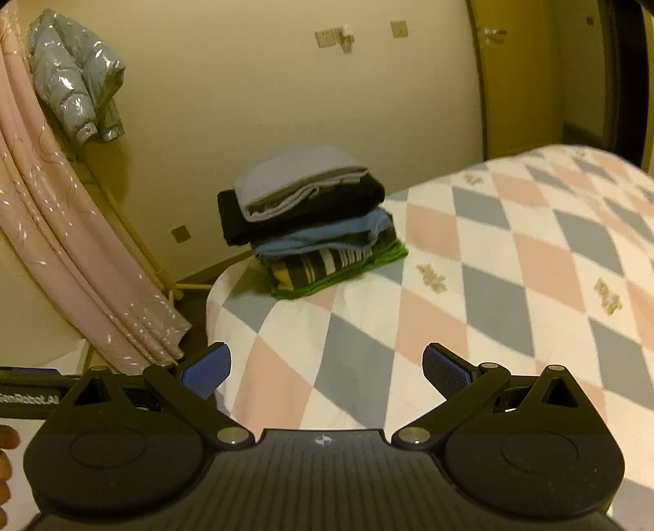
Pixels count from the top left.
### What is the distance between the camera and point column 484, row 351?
Point column 484, row 351 sits 42.1 centimeters from the camera.

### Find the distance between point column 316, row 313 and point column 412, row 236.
Point column 412, row 236 lies at a distance from point column 316, row 313 of about 27.7 centimeters.

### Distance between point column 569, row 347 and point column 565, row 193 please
As the crow flies, point column 569, row 347 to point column 565, row 193 is 45.0 centimeters.

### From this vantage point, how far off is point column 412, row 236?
The distance between the camera and point column 412, row 236 comes out to 65.1 centimeters.

